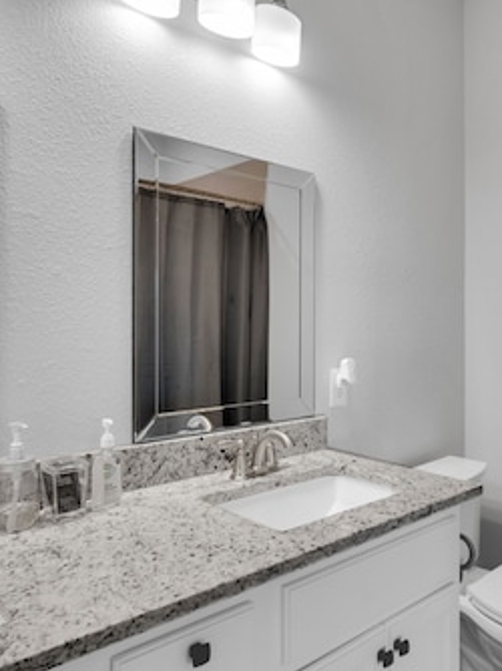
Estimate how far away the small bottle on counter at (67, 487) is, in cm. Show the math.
Opposite edges: (64, 456), (64, 517)
Real size ≈ 12.9 cm
Apparent size = 517 - 456 = 61 px
Focal length ≈ 550 px
Distance from the camera = focal length · real size / apparent size = 550 · 12.9 / 61 = 116.3 cm
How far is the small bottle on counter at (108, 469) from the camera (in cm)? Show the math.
Opposite edges: (107, 417), (105, 509)
Real size ≈ 20.4 cm
Apparent size = √((107 - 105)² + (509 - 417)²) = 92 px
Distance from the camera = focal length · real size / apparent size = 550 · 20.4 / 92 = 122.0 cm
